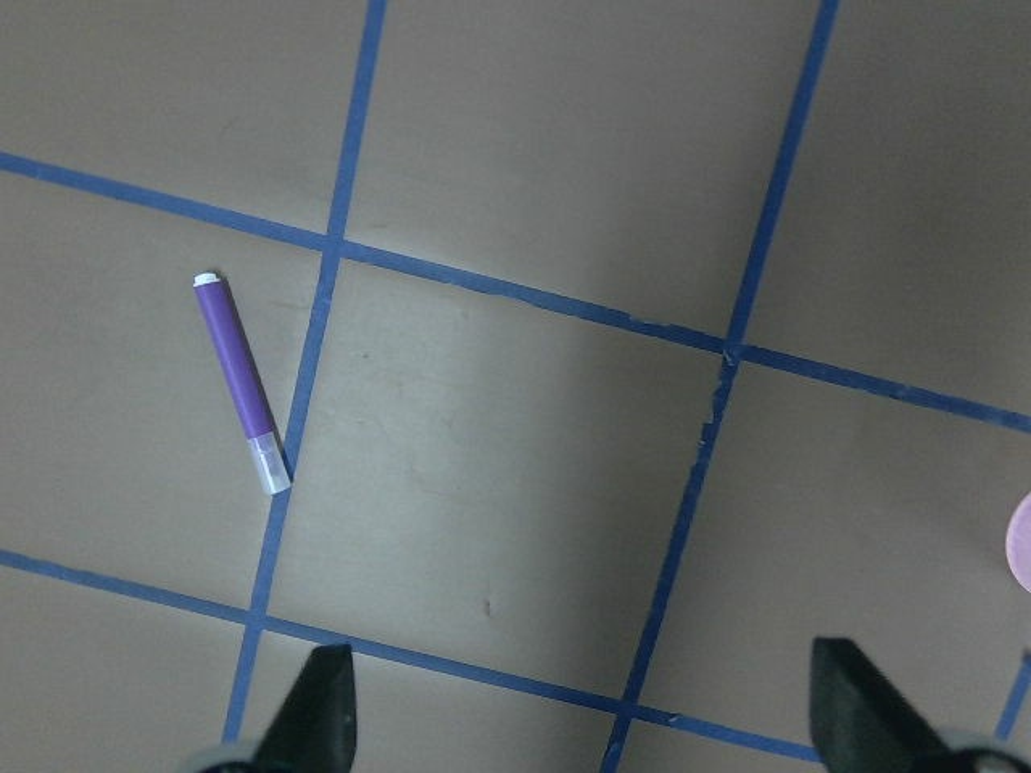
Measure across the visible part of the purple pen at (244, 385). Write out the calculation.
Actual size ≈ 13.4 cm
Endpoints: (205, 272), (281, 489)
Size in pixels = √((281 - 205)² + (489 - 272)²) = 230 px
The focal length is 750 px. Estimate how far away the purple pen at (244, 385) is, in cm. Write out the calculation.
Depth = focal length × actual size / size in pixels = 750 × 13.4 / 230 = 43.7 cm
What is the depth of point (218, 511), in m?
0.460
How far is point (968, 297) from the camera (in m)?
0.437
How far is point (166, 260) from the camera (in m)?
0.435
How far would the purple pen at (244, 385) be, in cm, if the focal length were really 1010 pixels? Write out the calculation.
Depth = focal length × actual size / size in pixels = 1010 × 13.4 / 230 = 58.8 cm
